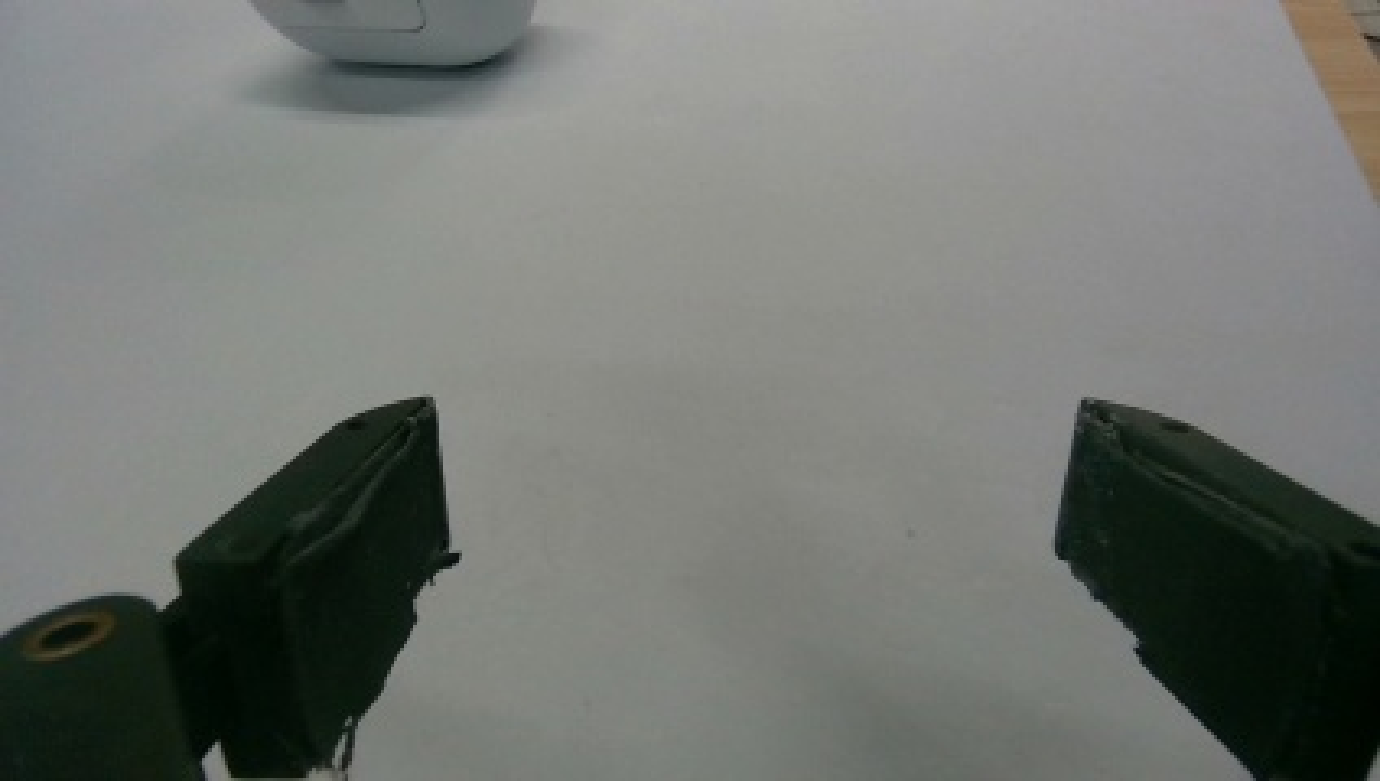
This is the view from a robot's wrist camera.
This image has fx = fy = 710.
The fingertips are 5.1 centimeters off the table.
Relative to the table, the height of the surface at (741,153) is 0.0 centimeters.
